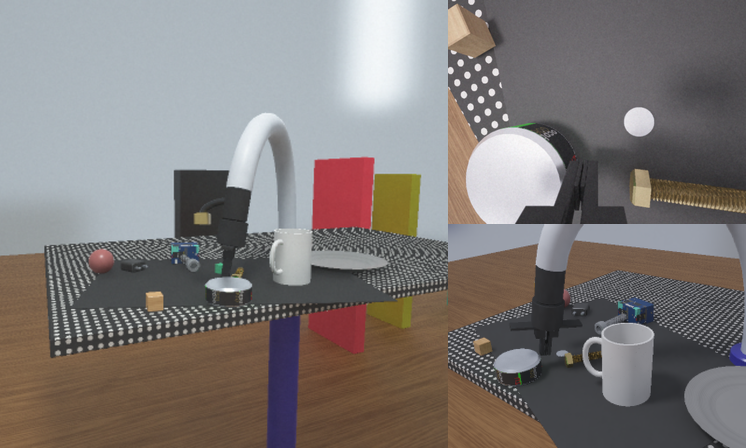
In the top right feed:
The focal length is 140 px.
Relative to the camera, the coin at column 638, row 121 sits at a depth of 12 centimetres.
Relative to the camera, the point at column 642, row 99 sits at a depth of 12 centimetres.
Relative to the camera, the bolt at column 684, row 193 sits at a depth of 10 centimetres.
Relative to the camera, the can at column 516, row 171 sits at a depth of 10 centimetres.
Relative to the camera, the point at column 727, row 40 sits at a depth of 11 centimetres.
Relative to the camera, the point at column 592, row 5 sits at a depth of 12 centimetres.
